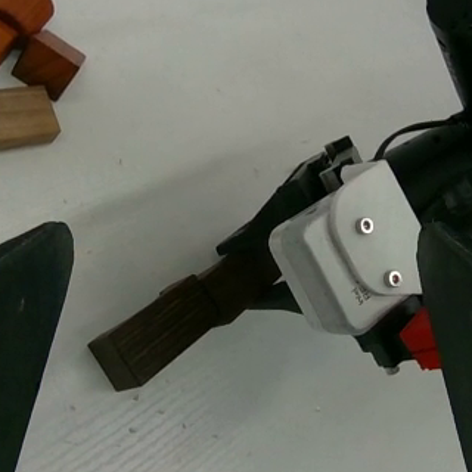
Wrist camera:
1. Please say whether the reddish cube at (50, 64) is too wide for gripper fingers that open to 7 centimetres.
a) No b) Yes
a) No
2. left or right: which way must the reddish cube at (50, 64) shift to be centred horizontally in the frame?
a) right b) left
a) right
